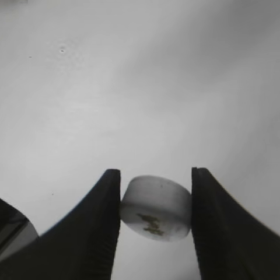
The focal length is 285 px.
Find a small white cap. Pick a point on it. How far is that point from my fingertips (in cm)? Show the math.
Where the fingertips would meet: at (157, 189), depth ≈ 12.1 cm
Small white cap: at (155, 207), depth ≈ 10.2 cm
Forward = object depth - fingertip depth = 10.2 - 12.1 = -1.9 cm
Right of the fingertips ≈ 0.0 cm
Down from the fingertips ≈ 0.3 cm
Straight-line distance = sqrt(forward^2 + right^2 + down^2) = sqrt((-1.9)^2 + 0.0^2 + 0.3^2) = 1.9 cm
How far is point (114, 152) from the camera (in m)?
0.264
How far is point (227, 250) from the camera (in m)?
0.066
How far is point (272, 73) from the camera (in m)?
0.233
